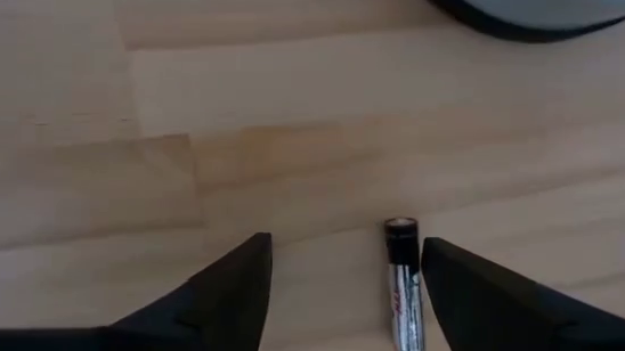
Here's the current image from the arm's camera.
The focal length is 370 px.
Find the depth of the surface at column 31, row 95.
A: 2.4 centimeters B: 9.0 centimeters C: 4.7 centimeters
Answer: B: 9.0 centimeters
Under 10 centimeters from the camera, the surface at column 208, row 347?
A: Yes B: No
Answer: A: Yes
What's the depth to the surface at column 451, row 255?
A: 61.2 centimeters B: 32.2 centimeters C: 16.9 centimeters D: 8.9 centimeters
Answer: D: 8.9 centimeters
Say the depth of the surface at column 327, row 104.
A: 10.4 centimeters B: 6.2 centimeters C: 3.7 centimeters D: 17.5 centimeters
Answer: A: 10.4 centimeters
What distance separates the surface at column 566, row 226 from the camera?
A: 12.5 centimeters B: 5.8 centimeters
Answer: A: 12.5 centimeters
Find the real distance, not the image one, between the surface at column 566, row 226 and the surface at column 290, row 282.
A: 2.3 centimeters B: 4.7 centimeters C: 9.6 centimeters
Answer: C: 9.6 centimeters
